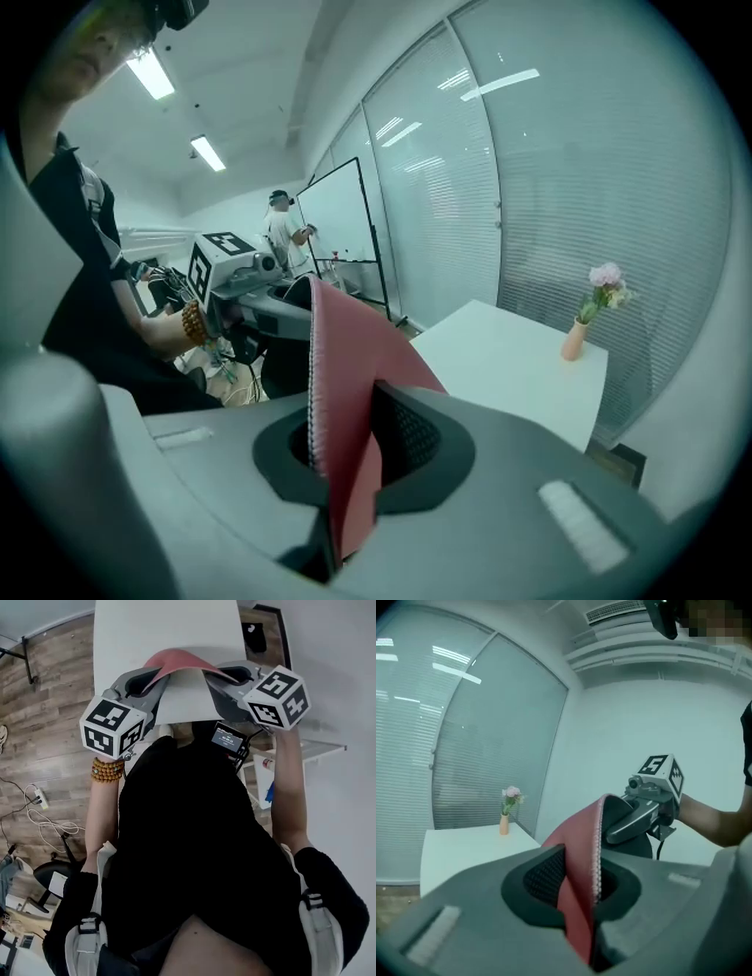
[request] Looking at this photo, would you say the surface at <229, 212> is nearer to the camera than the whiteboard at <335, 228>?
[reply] No.
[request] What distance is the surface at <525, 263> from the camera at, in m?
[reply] 0.7 metres.
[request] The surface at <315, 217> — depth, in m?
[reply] 1.9 metres.
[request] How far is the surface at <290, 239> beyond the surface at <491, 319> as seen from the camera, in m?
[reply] 0.9 metres.
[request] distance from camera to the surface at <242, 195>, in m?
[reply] 3.0 metres.
